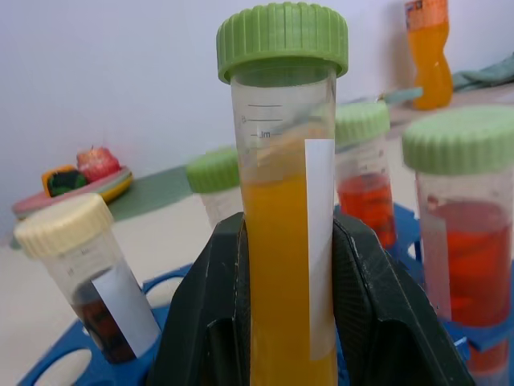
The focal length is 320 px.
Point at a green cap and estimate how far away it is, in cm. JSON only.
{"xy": [287, 30], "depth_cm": 6.8}
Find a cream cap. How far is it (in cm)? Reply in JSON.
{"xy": [67, 224], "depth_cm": 12.2}
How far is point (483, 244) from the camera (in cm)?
10.5
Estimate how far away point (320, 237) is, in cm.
7.8
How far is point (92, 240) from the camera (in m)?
0.130
